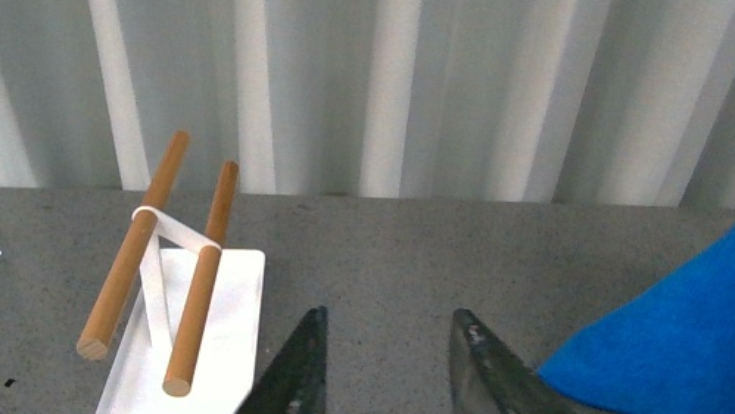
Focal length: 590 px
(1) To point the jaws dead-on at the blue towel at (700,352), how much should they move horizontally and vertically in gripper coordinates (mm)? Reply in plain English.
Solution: The in-plane displacement from the gripper axis to the blue towel at (700,352) amounts to 236 millimeters to the right and 205 millimeters down.
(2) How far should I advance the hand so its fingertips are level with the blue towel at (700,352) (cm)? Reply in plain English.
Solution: Moving straight along its axis, the tool tip reaches the level of the blue towel at (700,352) after 20.6 centimeters.
